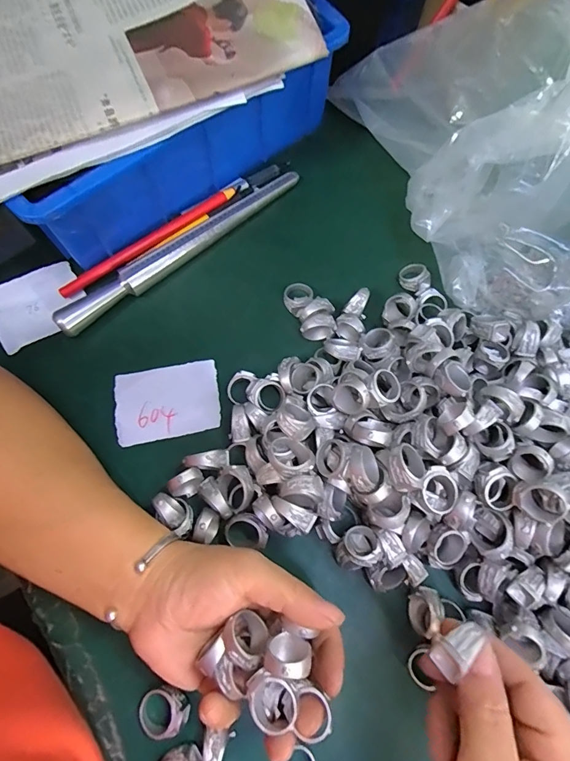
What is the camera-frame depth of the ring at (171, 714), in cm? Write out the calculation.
Edge pixels: (164, 685), (164, 740)
Actual size parallel to the image plane ≈ 3.2 cm
Apparent size = 740 - 685 = 55 px
Focal length ≈ 400 px
Distance from the camera = focal length × actual size / apparent size = 400 × 3.2 / 55 = 23.3 cm
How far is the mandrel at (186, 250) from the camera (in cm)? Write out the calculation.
Edge pixels: (61, 329), (292, 171)
Actual size parallel to the image plane ≈ 23.3 cm
Apparent size = √((292 - 61)² + (329 - 171)²) = 280 px
Distance from the camera = focal length × actual size / apparent size = 400 × 23.3 / 280 = 33.3 cm
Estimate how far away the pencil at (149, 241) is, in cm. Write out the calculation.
Edge pixels: (60, 294), (238, 187)
Actual size parallel to the image plane ≈ 17.4 cm
Apparent size = √((238 - 60)² + (294 - 187)²) = 208 px
Distance from the camera = focal length × actual size / apparent size = 400 × 17.4 / 208 = 33.5 cm
